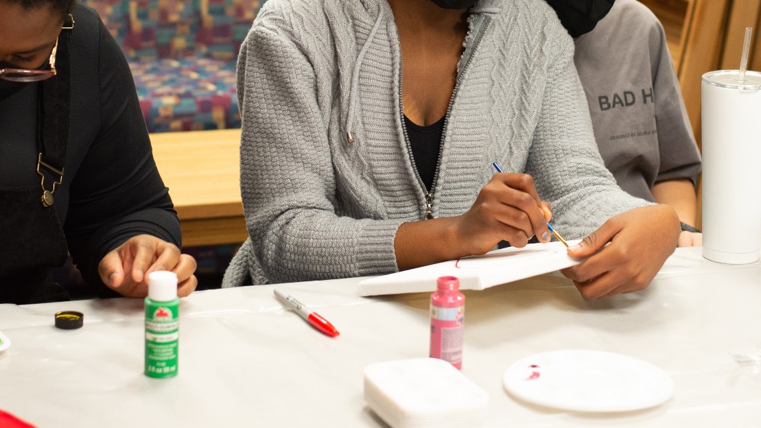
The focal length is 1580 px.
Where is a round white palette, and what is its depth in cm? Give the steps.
Location: (589, 382)
Edge pixels: (504, 376), (672, 386)
Size in the image = √((672 - 504)² + (386 - 376)²) = 168 px
Real size ≈ 16.7 cm
Distance from the camera = focal length · real size / size in the image = 1580 · 16.7 / 168 = 157.1 cm
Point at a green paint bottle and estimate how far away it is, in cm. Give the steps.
Location: (162, 326)
Edge pixels: (160, 378), (162, 271)
Size in the image = √((162 - 160)² + (378 - 271)²) = 107 px
Real size ≈ 10.4 cm
Distance from the camera = focal length · real size / size in the image = 1580 · 10.4 / 107 = 153.6 cm
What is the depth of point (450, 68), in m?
2.135
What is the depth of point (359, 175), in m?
2.033
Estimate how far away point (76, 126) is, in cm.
188.6
